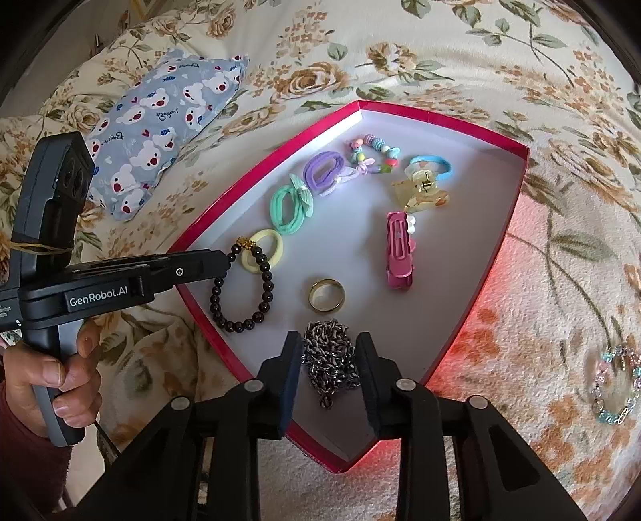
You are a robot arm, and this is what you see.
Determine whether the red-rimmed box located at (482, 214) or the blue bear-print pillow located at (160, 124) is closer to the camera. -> red-rimmed box
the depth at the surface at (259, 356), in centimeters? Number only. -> 14.6
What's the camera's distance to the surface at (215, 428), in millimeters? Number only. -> 62
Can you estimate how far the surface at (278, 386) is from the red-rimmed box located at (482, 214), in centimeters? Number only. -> 17.8
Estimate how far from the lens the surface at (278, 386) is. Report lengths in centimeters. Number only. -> 7.9
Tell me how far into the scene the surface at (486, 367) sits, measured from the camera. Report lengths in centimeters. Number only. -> 10.3
